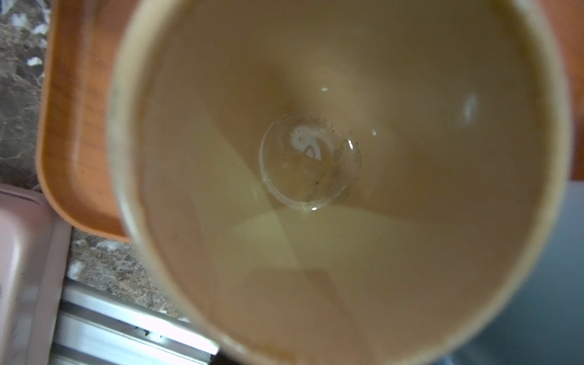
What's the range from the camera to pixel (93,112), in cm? 12.0 cm
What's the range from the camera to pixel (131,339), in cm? 13.9 cm
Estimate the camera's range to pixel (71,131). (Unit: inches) 4.7 in
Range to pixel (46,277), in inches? 4.6 in
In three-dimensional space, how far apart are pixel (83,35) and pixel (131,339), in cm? 17.9 cm
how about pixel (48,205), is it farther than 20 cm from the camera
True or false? false
